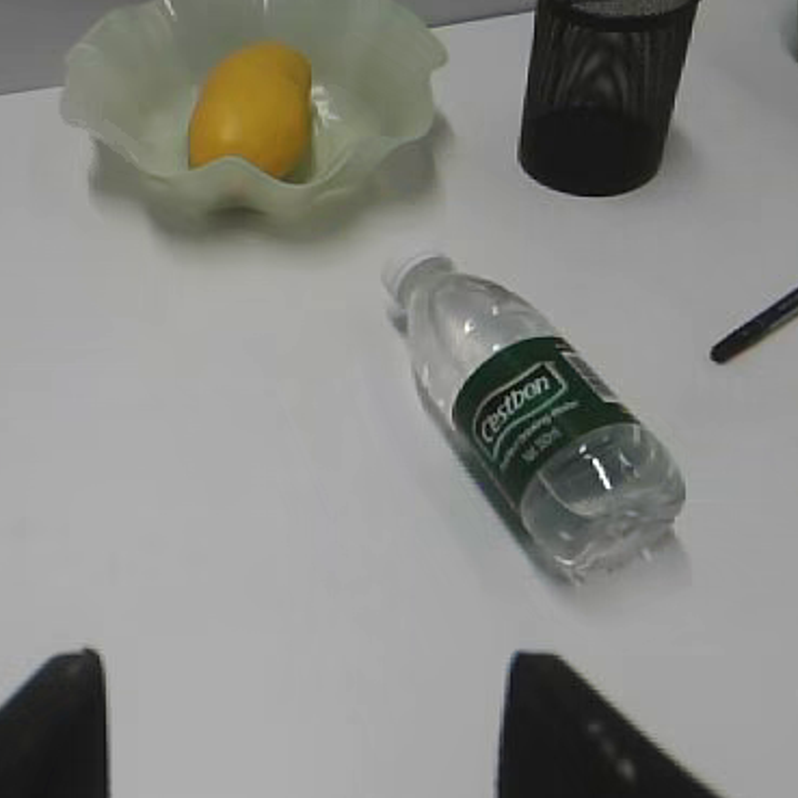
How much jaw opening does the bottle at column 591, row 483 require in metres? 0.056 m
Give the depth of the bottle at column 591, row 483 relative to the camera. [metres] 0.394 m
